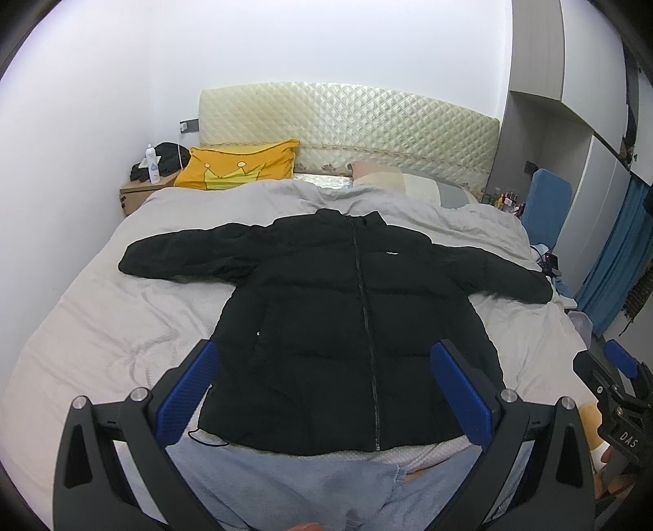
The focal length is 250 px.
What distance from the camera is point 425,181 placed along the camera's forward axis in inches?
41.44

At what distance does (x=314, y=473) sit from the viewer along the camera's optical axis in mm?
274

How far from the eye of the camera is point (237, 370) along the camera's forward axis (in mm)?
365

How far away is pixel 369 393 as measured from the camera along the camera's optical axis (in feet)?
1.148

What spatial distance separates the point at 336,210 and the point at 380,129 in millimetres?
634

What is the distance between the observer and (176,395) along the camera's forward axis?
71mm

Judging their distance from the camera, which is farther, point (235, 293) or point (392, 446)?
point (235, 293)

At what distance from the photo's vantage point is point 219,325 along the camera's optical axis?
1.405 ft

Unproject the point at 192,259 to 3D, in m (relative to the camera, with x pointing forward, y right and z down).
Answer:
(0.562, -0.326, -0.021)

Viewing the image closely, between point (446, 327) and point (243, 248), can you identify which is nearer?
point (446, 327)

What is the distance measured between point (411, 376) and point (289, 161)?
109.3 cm

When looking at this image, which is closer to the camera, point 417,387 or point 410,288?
point 417,387

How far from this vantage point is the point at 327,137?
118.8 centimetres

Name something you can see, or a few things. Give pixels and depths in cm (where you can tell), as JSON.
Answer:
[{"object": "pale grey bedcover", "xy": [102, 327]}, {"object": "pale pillow", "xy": [392, 180], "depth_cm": 104.3}, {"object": "small nightstand", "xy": [141, 192], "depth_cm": 106.8}, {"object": "yellow crown pillow", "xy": [241, 170], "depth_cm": 107.8}, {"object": "cream quilted headboard", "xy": [347, 123], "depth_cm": 114.0}, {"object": "white wall", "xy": [286, 45]}]

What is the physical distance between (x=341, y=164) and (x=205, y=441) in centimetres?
131.1

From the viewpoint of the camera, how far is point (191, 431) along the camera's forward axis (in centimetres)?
30.0

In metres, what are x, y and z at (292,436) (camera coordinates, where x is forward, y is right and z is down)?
(0.303, -0.046, 0.243)

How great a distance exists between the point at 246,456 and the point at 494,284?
27.82 inches
